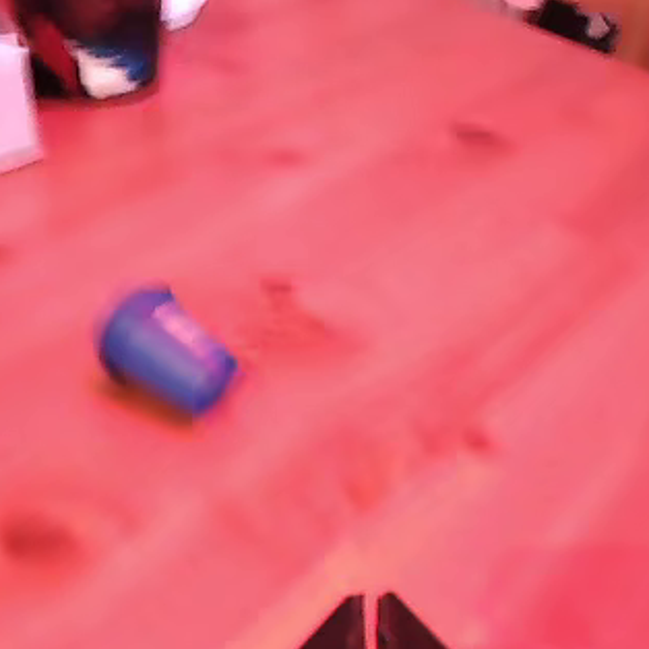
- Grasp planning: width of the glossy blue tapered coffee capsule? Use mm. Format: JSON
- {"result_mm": 30}
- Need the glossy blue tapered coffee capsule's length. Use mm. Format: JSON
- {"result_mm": 44}
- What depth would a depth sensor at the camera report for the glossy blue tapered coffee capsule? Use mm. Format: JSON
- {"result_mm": 306}
